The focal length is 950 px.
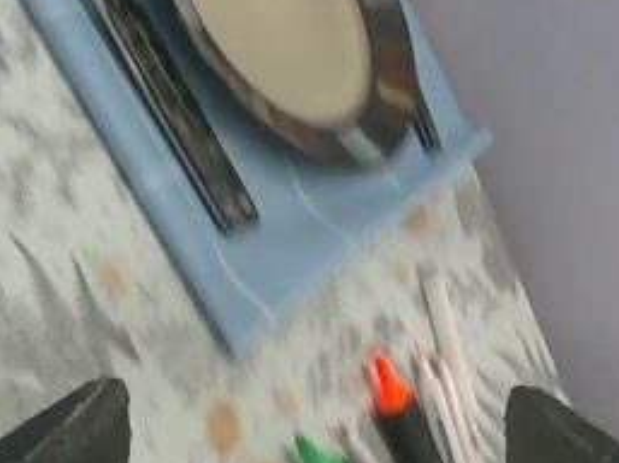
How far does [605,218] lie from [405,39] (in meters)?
0.207

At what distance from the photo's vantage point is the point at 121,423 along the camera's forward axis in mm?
150

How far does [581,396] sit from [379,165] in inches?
11.02

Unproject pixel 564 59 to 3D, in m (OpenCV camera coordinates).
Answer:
(0.183, -0.123, 0.684)

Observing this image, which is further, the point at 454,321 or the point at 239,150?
the point at 454,321

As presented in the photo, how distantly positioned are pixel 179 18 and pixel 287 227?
11.4 centimetres

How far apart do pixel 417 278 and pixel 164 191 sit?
0.678 feet

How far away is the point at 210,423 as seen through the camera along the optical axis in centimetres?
39.9

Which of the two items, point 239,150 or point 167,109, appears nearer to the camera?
point 167,109

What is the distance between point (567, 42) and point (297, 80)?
254 mm

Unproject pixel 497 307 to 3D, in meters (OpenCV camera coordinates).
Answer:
(0.127, 0.052, 0.636)

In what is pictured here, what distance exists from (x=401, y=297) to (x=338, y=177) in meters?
0.081

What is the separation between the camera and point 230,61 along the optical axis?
478 mm

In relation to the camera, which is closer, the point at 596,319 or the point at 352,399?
the point at 352,399

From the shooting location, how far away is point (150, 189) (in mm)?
411

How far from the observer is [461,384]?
0.549m

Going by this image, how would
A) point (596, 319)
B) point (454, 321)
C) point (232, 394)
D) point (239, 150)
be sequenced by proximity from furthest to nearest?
point (596, 319), point (454, 321), point (239, 150), point (232, 394)

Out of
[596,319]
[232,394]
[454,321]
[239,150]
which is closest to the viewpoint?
[232,394]

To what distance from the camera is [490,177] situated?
0.726 metres

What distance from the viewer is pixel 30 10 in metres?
0.405

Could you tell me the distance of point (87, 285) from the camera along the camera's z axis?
0.376 metres

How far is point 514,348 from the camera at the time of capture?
0.634 meters

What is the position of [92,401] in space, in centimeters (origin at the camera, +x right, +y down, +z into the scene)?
(-3.1, 2.4, 13.3)
